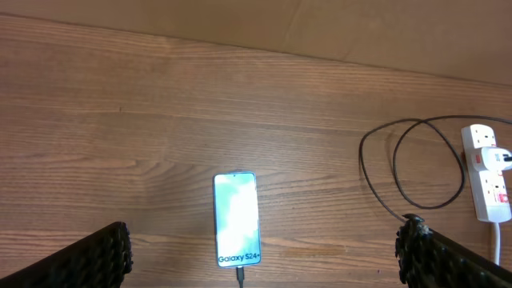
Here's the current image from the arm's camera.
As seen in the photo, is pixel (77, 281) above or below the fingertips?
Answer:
Pixel (77, 281) appears below the fingertips in the photo.
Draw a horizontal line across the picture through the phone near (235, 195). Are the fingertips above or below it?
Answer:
In the picture, the fingertips are below the phone near (235, 195).
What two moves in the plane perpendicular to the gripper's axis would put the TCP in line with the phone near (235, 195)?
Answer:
Go 3.8 centimetres to the left and 21.5 centimetres down.
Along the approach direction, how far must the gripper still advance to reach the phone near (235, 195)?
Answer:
Still 30.8 centimetres.
